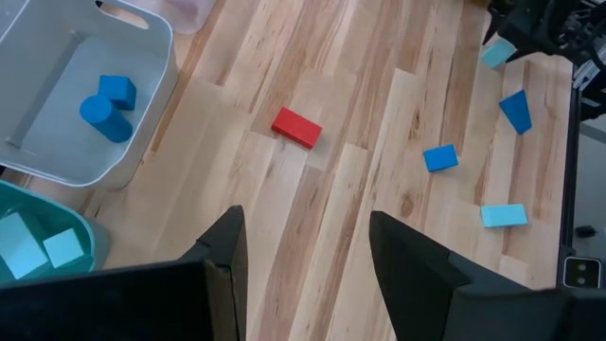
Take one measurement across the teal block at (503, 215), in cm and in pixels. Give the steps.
Real size ~ 5.7 cm
Edges: (482, 217), (525, 214)
Size in the image = sqrt((525 - 482)**2 + (217 - 214)**2) = 43 px
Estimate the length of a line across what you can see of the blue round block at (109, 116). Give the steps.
Real size ~ 2.9 cm
Edges: (96, 129), (117, 109)
Size in the image = sqrt((117 - 96)**2 + (129 - 109)**2) = 29 px
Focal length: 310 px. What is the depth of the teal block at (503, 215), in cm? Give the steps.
Depth = focal length * real size / size in the image = 310 * 5.7 / 43 = 41.1 cm
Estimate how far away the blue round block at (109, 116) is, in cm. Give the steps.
Depth = focal length * real size / size in the image = 310 * 2.9 / 29 = 31.0 cm
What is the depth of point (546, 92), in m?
0.516
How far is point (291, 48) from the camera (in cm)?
43.6
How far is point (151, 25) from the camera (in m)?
0.338
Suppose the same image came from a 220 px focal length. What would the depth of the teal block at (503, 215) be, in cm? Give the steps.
Depth = focal length * real size / size in the image = 220 * 5.7 / 43 = 29.2 cm
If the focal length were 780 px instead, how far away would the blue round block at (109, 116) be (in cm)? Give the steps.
Depth = focal length * real size / size in the image = 780 * 2.9 / 29 = 78.0 cm
